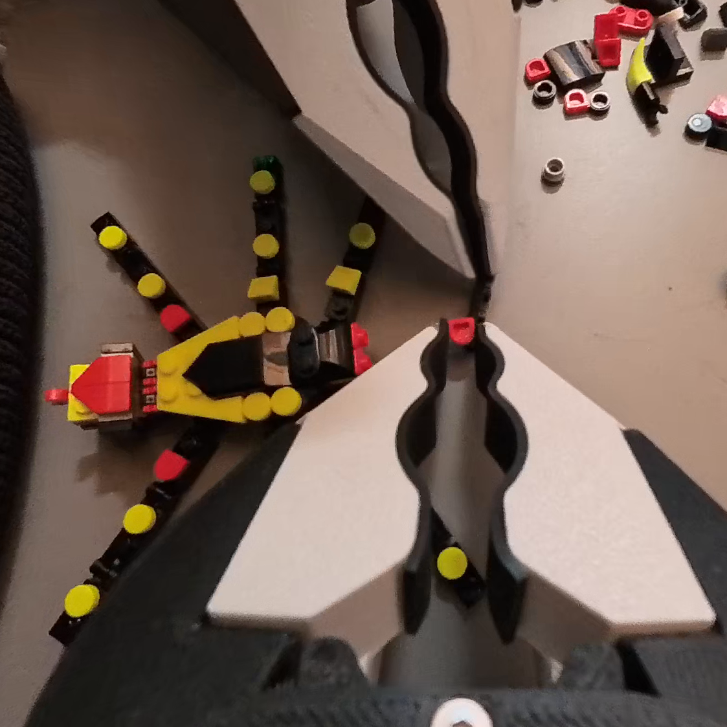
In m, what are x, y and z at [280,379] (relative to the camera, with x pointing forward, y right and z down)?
(0.151, -0.021, 0.005)

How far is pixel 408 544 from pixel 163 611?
31mm

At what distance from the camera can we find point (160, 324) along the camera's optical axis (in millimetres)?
190

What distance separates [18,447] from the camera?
18.1 centimetres

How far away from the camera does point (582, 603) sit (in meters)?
0.061

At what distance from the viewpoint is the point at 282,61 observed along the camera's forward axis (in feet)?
0.394

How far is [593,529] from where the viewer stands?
7.0 cm

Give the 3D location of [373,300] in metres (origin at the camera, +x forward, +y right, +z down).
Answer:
(0.173, 0.005, -0.020)

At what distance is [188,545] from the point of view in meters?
0.078

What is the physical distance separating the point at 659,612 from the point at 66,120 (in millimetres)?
251

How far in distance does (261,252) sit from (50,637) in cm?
12.8

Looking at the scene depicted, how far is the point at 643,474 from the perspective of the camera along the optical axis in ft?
0.252

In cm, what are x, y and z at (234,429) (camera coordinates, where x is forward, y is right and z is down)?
(17.3, -3.8, 2.1)

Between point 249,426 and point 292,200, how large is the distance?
0.080 metres

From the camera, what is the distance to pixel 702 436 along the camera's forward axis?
0.444 ft

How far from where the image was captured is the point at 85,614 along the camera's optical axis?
0.512 feet
